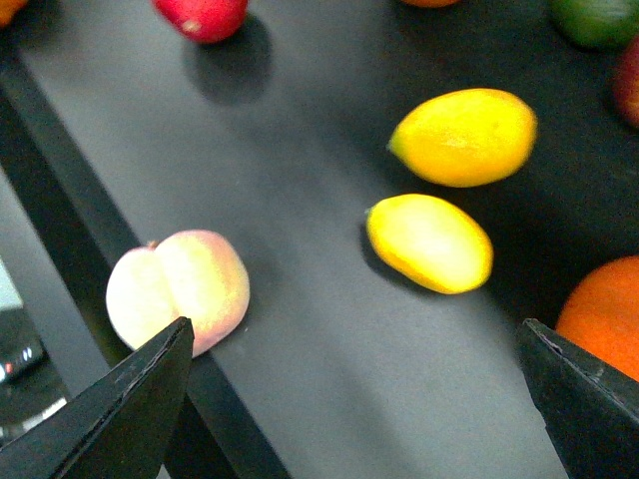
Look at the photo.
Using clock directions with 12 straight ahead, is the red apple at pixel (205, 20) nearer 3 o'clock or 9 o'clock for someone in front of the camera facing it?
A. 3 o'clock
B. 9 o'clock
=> A
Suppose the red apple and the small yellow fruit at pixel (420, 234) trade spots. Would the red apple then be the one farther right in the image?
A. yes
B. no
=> A
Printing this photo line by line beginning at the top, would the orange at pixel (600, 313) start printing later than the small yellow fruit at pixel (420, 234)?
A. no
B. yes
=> B
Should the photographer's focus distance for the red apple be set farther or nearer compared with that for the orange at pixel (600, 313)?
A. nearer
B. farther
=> B
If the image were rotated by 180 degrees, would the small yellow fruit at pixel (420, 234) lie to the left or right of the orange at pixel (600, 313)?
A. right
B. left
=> A
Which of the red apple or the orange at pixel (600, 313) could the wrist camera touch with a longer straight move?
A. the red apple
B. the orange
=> A
